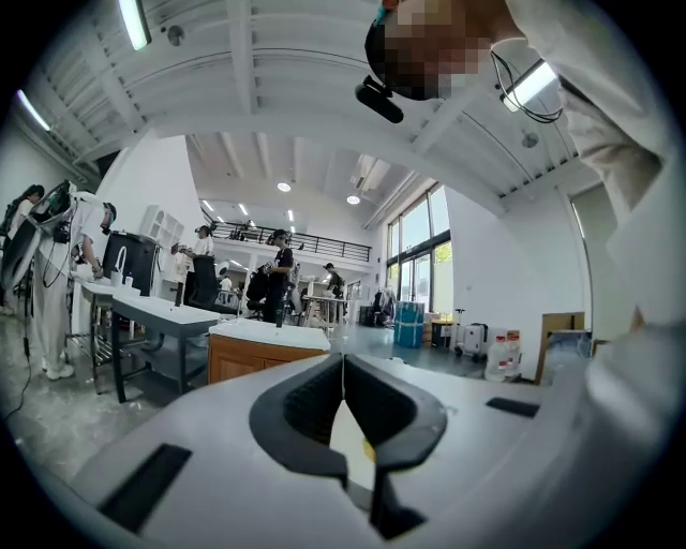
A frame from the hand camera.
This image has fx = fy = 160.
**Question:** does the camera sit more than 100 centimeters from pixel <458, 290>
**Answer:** Yes

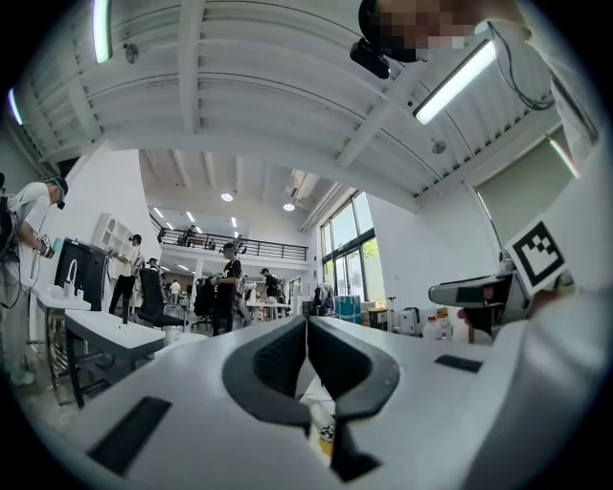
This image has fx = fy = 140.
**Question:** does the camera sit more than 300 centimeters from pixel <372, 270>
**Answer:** Yes

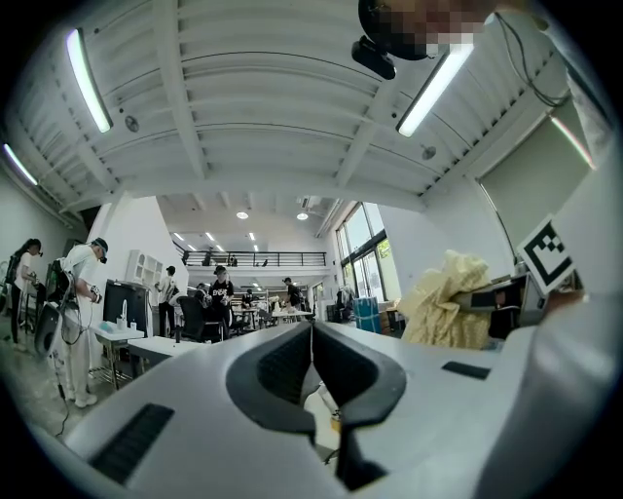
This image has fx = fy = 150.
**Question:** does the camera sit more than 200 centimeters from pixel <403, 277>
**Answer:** Yes

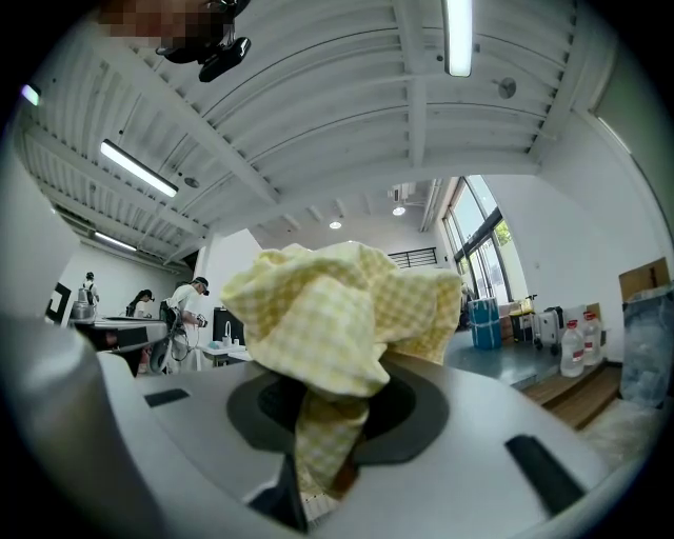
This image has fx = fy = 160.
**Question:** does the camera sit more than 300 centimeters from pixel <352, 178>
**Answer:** No

